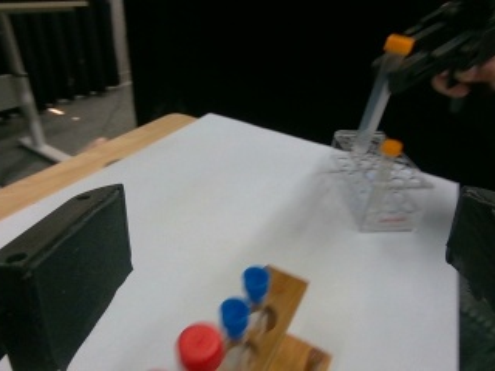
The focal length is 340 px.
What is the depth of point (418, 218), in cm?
45.0
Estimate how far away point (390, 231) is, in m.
0.446
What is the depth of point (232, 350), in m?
0.200
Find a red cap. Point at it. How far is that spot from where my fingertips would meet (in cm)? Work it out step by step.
Where the fingertips would meet: pixel (285, 208), depth ≈ 11.4 cm
Red cap: pixel (200, 337), depth ≈ 15.2 cm
Ahead = object depth - fingertip depth = 15.2 - 11.4 = 3.8 cm
Right of the fingertips ≈ -3.5 cm
Down from the fingertips ≈ 6.2 cm
Total distance = sqrt(ahead^2 + right^2 + down^2) = sqrt(3.8^2 + (-3.5)^2 + 6.2^2) = 8.1 cm
